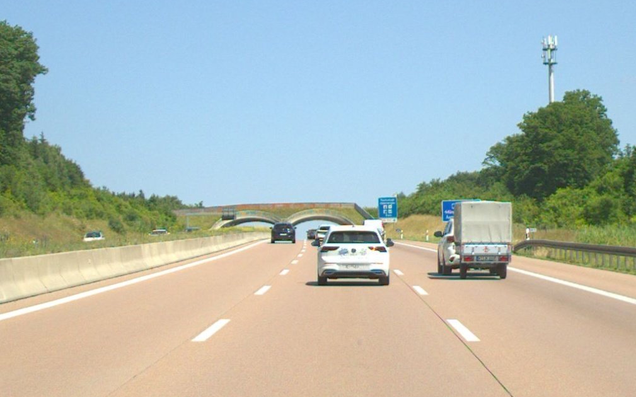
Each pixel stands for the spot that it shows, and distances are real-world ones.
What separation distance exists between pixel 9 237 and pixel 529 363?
1076 inches

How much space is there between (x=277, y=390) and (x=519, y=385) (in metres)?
2.21

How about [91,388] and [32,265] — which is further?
[32,265]

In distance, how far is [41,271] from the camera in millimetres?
44284

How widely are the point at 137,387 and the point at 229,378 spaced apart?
1302 mm

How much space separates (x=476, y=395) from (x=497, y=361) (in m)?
4.55

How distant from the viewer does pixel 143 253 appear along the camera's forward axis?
64.8 m

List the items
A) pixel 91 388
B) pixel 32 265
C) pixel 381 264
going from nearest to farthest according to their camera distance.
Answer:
pixel 91 388 < pixel 32 265 < pixel 381 264

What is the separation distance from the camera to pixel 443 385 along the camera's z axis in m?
19.5

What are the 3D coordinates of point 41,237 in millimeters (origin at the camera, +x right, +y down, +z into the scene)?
(-6286, 877, 49320)

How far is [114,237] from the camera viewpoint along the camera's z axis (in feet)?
201

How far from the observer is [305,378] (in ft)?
66.7

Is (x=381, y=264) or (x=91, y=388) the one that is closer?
(x=91, y=388)

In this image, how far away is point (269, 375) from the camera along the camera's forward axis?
826 inches

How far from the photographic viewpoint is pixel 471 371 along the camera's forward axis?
70.4 ft

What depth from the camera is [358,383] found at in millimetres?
20066

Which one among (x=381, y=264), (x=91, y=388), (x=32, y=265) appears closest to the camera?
(x=91, y=388)

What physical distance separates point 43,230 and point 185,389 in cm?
3493

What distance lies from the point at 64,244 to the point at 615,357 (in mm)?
27444

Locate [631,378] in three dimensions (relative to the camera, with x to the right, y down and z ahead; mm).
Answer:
(3014, 1721, 20671)

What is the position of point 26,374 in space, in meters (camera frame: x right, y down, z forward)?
(-2.85, 1.71, 21.15)

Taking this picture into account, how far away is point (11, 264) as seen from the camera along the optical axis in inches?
1594
